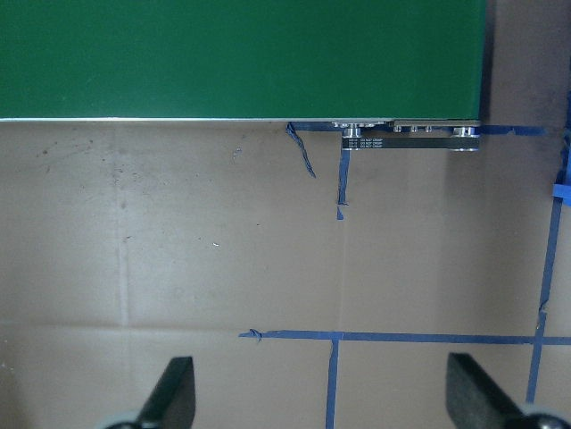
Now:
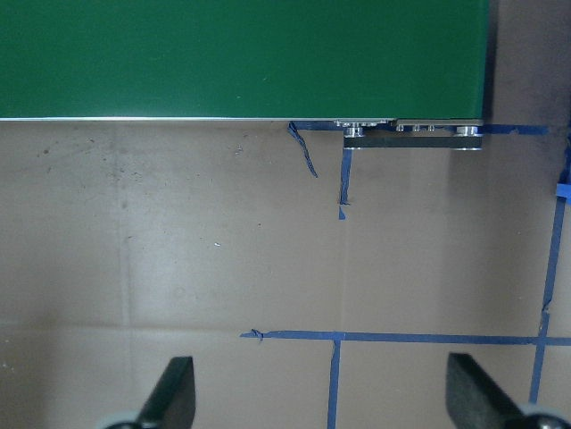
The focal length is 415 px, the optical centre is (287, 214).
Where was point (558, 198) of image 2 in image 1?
[554, 199]
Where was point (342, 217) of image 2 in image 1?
[340, 217]
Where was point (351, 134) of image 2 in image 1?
[350, 135]
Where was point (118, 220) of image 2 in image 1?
[117, 220]
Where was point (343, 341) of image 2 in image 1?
[341, 341]
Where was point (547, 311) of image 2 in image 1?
[544, 311]
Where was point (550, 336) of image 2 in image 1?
[547, 336]
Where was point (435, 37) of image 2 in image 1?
[433, 39]
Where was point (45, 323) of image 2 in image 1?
[44, 323]
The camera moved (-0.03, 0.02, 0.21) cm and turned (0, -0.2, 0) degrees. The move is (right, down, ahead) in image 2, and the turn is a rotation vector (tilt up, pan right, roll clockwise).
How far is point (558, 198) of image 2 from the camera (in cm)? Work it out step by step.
Match in image 1: (554, 199)
Lens distortion: small
With the camera's turn undone = (554, 199) rotated by (0, 0.2, 0) degrees = (556, 199)
Parallax in x = 556 - 558 = -2 px, too small to triangulate
Depth by eye ≈ 45.5 cm
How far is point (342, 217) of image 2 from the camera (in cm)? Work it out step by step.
Match in image 1: (340, 217)
Lens distortion: small
With the camera's turn undone = (340, 217) rotated by (0, 0.2, 0) degrees = (341, 217)
Parallax in x = 341 - 342 = -1 px, too small to triangulate
Depth by eye ≈ 46.4 cm
